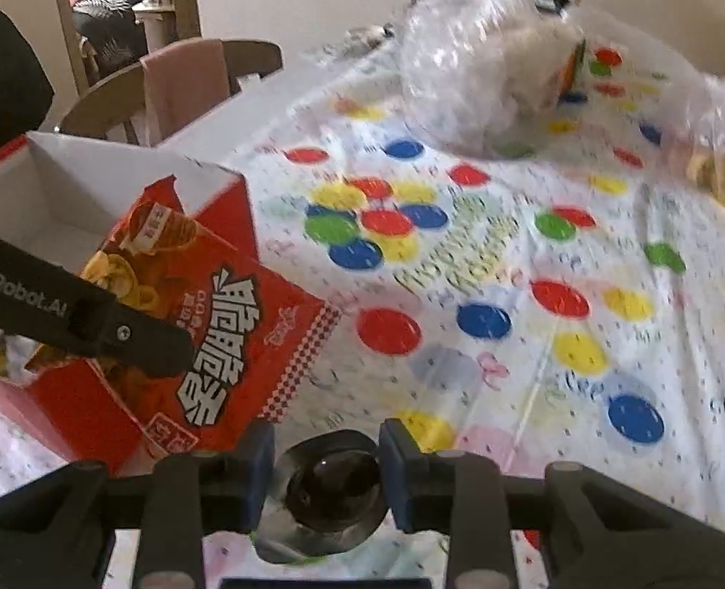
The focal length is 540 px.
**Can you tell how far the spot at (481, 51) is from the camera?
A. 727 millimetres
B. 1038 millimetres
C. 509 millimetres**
C

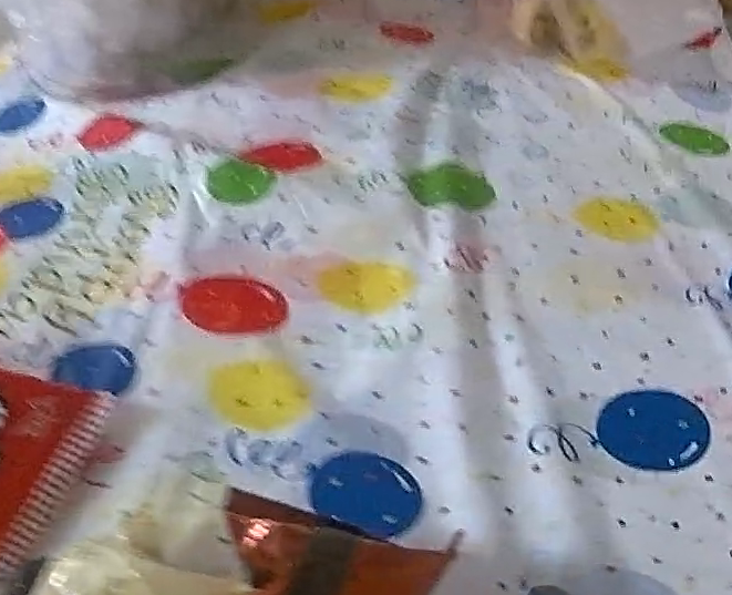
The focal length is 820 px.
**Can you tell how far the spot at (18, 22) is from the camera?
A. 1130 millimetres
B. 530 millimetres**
B

